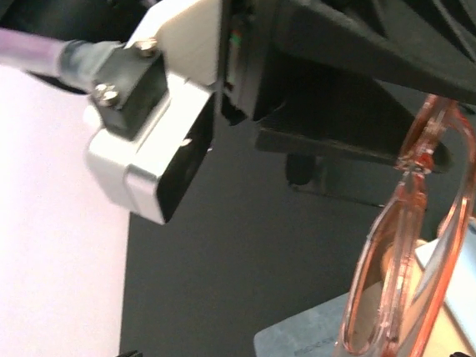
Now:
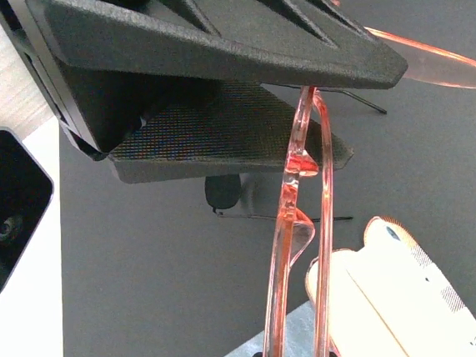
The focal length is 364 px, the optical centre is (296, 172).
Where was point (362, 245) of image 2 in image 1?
[435, 236]
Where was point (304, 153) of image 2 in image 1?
moved
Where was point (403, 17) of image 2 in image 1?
out of view
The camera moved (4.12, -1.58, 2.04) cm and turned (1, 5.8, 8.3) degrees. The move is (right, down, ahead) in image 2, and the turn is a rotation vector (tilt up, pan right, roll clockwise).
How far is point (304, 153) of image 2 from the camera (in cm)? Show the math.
Match in image 1: it moved, so can't triangulate
Estimated depth: about 12.2 cm
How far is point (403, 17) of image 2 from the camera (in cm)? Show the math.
Match in image 1: out of view, so can't triangulate
Estimated depth: about 35.0 cm
